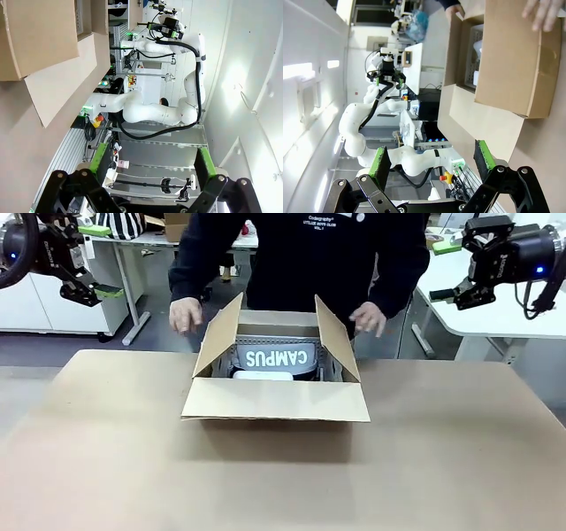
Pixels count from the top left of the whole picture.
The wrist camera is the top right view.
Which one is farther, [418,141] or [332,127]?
[332,127]

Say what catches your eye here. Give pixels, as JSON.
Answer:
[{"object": "box", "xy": [508, 57]}]

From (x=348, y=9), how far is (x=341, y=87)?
9.000ft

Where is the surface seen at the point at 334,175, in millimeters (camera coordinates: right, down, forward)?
(-2300, 1669, 3423)

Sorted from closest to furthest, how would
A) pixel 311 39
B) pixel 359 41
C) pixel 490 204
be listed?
pixel 490 204 → pixel 311 39 → pixel 359 41

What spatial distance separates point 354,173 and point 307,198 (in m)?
1.834

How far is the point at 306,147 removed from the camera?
220.0cm

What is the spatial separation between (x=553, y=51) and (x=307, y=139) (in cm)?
320.8

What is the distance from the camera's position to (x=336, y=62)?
417.7cm

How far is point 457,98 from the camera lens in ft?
1.832

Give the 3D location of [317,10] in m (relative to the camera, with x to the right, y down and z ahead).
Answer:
(-2.082, -1.931, 2.155)

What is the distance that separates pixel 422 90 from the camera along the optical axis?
245.6cm

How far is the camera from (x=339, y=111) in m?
4.728

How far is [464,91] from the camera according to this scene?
20.57 inches

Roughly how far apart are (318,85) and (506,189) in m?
3.706

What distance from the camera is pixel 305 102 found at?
90.83 inches

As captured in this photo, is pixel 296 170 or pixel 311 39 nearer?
pixel 296 170

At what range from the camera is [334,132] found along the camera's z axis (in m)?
4.051
